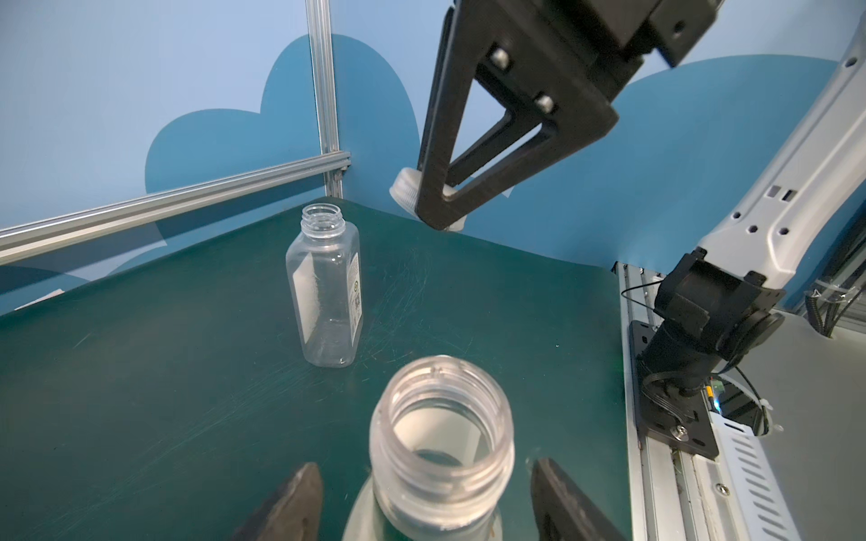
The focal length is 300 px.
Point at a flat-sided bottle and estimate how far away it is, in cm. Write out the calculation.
Position in the image: (328, 291)
Edges: (320, 203), (327, 367)
Size in the image = sqrt((327 - 320)^2 + (367 - 203)^2) = 164 px
True size ≈ 16.2 cm
Depth = focal length * true size / size in the image = 300 * 16.2 / 164 = 29.6 cm
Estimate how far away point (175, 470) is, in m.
0.243
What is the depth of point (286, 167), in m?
0.622
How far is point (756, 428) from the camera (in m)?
0.329
